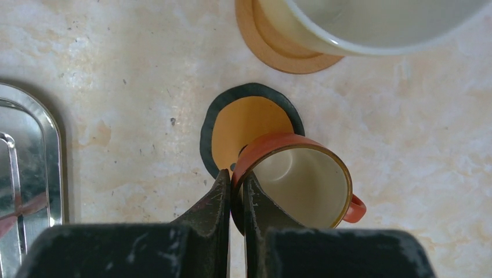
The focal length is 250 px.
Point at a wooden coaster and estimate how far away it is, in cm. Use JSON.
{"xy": [279, 52], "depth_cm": 17.3}
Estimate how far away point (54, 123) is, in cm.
18.6
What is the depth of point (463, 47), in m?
0.181
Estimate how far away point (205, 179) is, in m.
0.207
